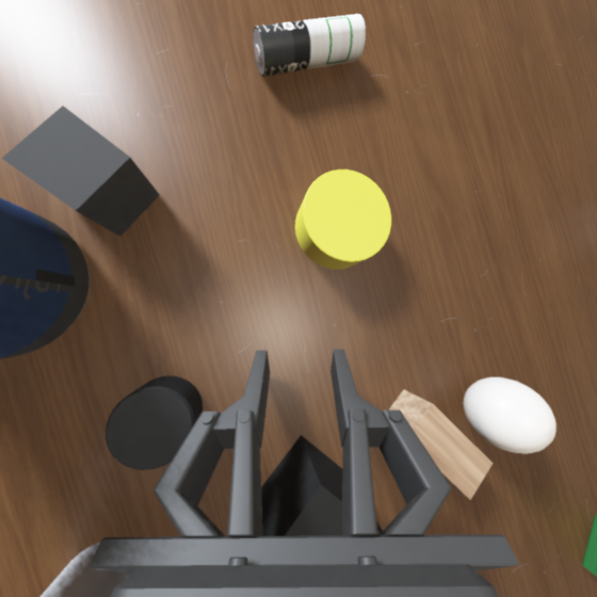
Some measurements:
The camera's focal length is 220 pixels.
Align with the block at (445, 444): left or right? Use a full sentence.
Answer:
To grasp the block at (445, 444), the jaws have to slide right.
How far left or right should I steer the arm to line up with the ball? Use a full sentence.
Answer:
Relative to the jaws, the side-to-side position of the ball is 119 millimeters right.
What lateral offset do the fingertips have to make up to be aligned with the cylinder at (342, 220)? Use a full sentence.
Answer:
The sideways correction needed to align the end effector with the cylinder at (342, 220) is 24 millimeters right.
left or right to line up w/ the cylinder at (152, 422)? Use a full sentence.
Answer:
For alignment with the cylinder at (152, 422), the direction of travel is left.
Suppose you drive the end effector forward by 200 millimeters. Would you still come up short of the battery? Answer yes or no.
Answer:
No.
